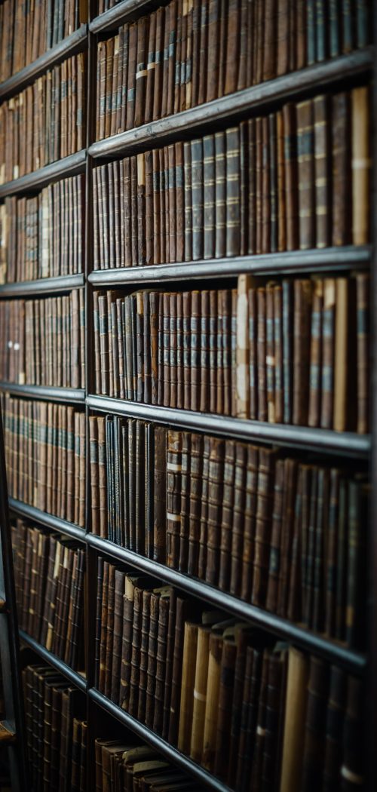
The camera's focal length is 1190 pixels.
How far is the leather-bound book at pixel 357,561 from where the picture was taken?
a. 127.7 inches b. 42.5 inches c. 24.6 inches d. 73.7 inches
d
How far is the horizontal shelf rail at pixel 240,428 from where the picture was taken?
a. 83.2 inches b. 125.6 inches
a
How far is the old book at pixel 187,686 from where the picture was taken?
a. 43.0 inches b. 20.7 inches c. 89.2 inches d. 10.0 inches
c
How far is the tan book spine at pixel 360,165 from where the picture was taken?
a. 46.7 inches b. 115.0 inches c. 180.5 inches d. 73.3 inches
d
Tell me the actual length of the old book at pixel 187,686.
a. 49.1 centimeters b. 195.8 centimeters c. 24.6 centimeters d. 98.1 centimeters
c
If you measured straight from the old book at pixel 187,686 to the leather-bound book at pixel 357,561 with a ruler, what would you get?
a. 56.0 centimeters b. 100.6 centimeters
a
